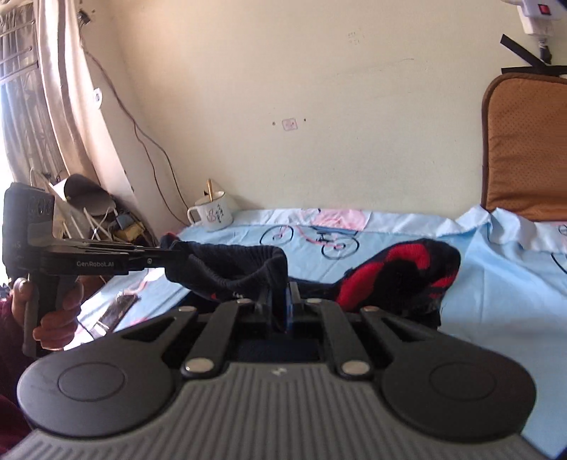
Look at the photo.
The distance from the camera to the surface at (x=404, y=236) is 41.2 cm.
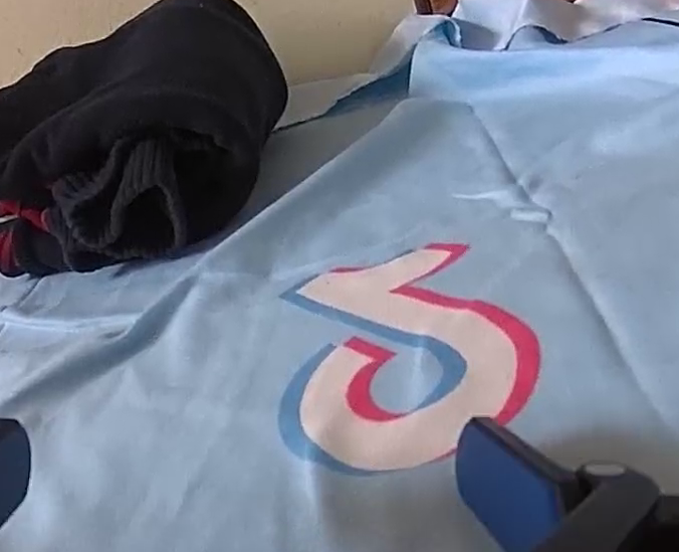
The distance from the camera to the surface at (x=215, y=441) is 18.2 cm.
